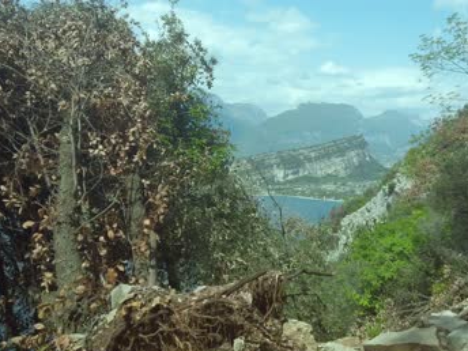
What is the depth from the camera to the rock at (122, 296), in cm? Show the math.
Opposite edges: (111, 308), (133, 286)
Physical span parallel to the image plane ≈ 34.1 cm
Span in the image = √((133 - 111)² + (308 - 286)²) = 31 px
Focal length ≈ 640 px
Depth = focal length · physical span / span in the image = 640 · 34.1 / 31 = 704.0 cm
